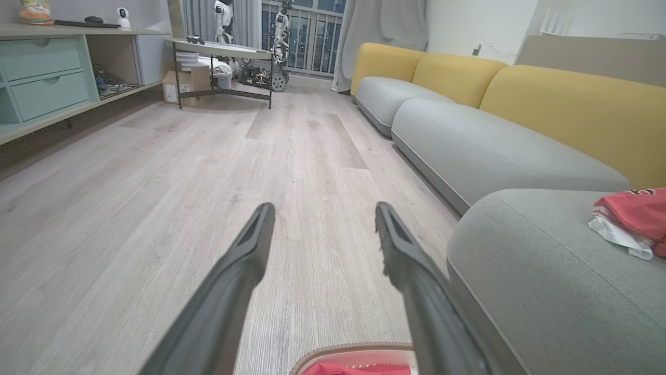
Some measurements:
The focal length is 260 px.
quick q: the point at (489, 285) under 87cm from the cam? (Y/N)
Y.

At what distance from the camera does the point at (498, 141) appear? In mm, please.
995mm.

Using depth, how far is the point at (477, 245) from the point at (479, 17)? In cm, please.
253.6cm.

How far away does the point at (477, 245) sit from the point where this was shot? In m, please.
0.607m.

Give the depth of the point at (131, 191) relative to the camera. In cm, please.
95.7cm.

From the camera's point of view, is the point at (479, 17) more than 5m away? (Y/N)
N.

